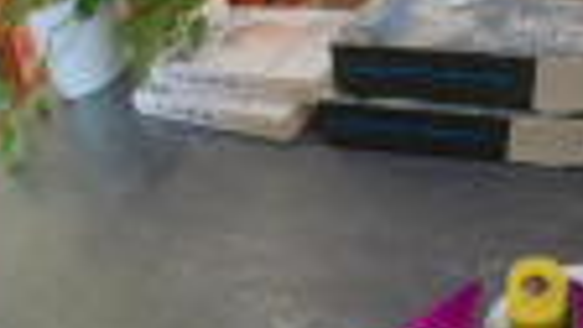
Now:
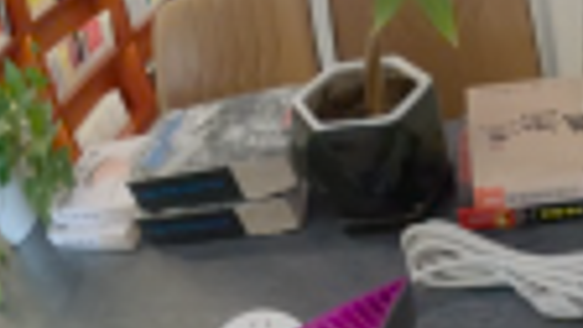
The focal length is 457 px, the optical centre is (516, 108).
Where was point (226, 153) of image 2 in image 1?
[526, 43]
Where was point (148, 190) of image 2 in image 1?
[368, 62]
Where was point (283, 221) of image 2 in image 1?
[573, 151]
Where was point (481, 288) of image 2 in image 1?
out of view
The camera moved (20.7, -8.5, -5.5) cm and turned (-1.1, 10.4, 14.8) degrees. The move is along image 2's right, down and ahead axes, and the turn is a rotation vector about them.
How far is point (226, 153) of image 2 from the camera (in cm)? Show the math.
Same point in image 1: (526, 43)
Lens distortion: too large to triangulate
Estimated depth ~ 35.8 cm
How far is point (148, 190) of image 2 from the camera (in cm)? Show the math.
Same point in image 1: (368, 62)
Lens distortion: too large to triangulate
Estimated depth ~ 33.1 cm
